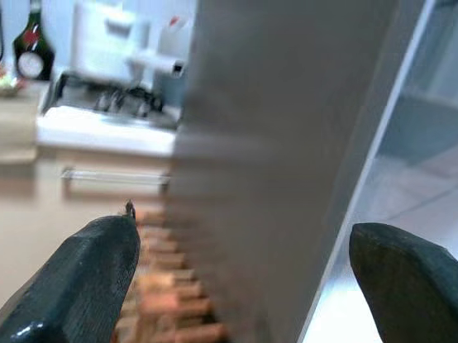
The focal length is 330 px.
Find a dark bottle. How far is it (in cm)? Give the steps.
Pixel: (34, 53)
Edges: (13, 43), (45, 39)
Apparent size = sqrt((45 - 13)^2 + (43 - 39)^2) = 32 px
Physical size: about 7.7 cm
Depth = focal length * physical size / apparent size = 330 * 7.7 / 32 = 79.4 cm
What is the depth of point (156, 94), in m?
0.904
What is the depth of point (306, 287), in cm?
27.2
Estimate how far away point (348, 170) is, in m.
0.230
